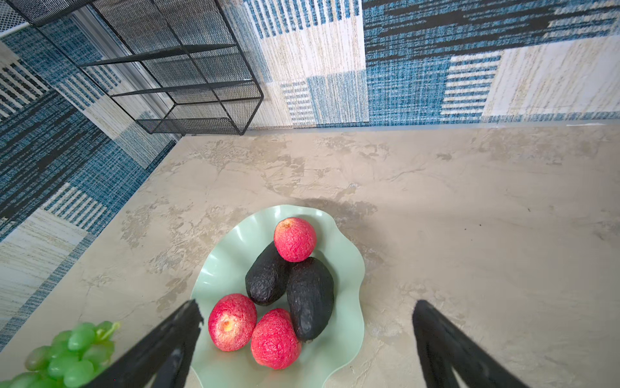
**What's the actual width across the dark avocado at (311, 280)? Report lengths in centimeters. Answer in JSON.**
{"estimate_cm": 6}

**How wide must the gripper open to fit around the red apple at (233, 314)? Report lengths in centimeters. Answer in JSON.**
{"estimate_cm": 5}

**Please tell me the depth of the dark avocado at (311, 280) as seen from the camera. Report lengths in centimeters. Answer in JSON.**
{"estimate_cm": 27}

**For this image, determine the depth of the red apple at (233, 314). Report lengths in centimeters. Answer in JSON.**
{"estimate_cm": 26}

